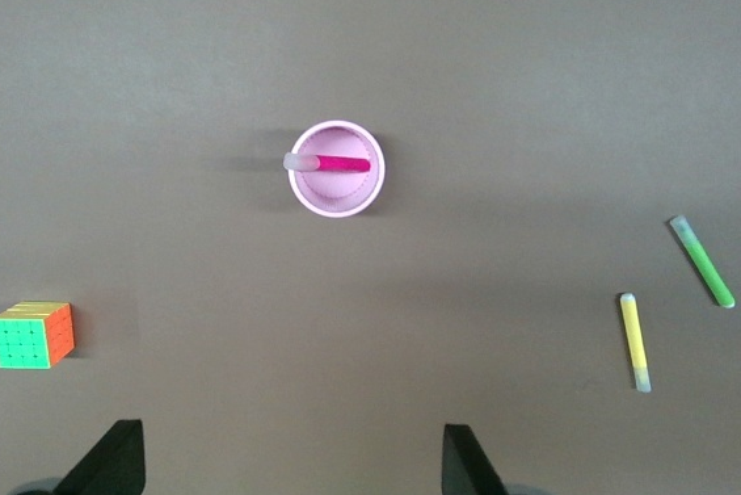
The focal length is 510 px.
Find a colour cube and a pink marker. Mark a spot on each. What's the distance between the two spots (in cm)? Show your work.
Colour cube: at (34, 331), depth ~ 55.7 cm
Pink marker: at (302, 163), depth ~ 46.7 cm
Difference across the image ~ 34.3 cm
Depth difference = 55.7 - 46.7 = 9.0 cm
Total distance = sqrt(difference across the image**2 + depth difference**2) = sqrt(34.3**2 + 9.0**2) = 35.5 cm
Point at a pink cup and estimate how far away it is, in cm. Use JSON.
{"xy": [335, 191], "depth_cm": 57.2}
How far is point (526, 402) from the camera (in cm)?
64.2
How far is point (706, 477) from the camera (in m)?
0.669
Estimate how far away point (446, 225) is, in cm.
58.7
